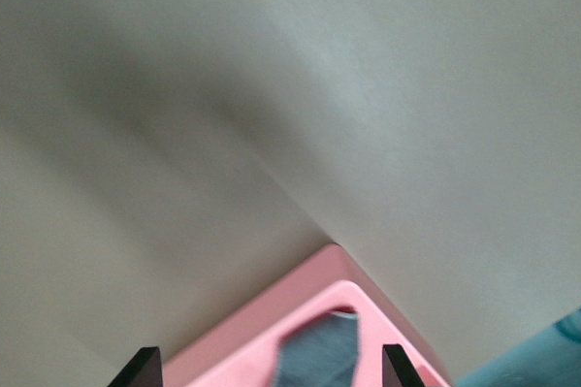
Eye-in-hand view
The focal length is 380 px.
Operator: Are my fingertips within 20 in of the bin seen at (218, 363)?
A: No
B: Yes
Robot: B
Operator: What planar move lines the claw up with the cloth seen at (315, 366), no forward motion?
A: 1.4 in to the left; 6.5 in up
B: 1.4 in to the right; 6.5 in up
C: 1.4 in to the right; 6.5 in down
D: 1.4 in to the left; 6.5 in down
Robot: C
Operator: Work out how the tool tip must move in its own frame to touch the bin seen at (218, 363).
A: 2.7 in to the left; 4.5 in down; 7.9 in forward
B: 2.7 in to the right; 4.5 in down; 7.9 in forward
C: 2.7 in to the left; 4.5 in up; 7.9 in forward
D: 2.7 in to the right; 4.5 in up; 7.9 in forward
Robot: A
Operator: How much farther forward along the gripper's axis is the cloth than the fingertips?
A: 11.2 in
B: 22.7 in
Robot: A
